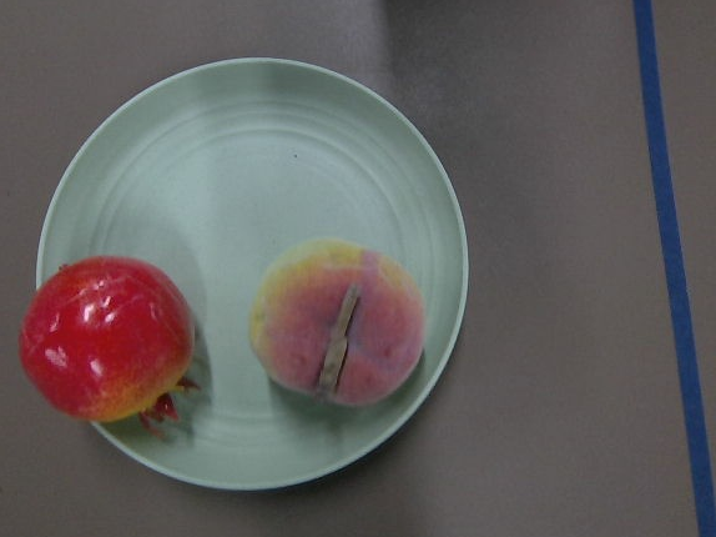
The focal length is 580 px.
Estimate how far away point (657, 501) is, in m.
0.296
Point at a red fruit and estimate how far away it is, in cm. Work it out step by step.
Position in the image: (105, 337)
Opposite edges: (98, 420), (121, 258)
Size in pixels = √((121 - 98)² + (420 - 258)²) = 164 px
Physical size ≈ 7.2 cm
Depth = focal length × physical size / size in pixels = 580 × 7.2 / 164 = 25.5 cm
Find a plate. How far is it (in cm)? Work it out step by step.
Position in the image: (241, 159)
Opposite edges: (177, 74), (341, 467)
Size in pixels = √((341 - 177)² + (467 - 74)²) = 426 px
Physical size ≈ 22.7 cm
Depth = focal length × physical size / size in pixels = 580 × 22.7 / 426 = 30.9 cm
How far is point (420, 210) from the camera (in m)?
0.305
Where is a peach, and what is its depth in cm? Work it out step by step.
Position in the image: (304, 286)
Opposite edges: (256, 296), (421, 346)
Size in pixels = √((421 - 256)² + (346 - 296)²) = 172 px
Physical size ≈ 7.8 cm
Depth = focal length × physical size / size in pixels = 580 × 7.8 / 172 = 26.3 cm
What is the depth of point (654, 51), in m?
0.321
